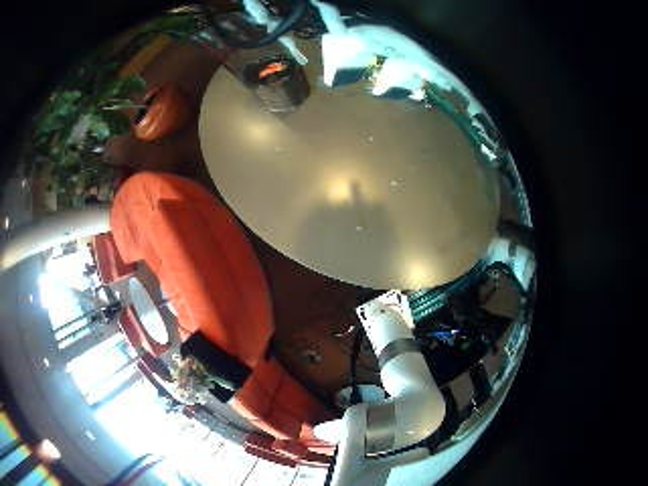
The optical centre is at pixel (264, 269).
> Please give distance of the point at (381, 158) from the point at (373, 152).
0.7 inches
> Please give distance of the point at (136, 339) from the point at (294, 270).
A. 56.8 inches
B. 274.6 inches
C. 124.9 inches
C
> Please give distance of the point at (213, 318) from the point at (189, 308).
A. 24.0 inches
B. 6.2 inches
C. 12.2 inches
B
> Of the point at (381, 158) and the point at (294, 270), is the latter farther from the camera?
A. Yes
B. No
A
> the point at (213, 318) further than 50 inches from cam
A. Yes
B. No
B
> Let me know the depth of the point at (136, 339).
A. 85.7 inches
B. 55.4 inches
A
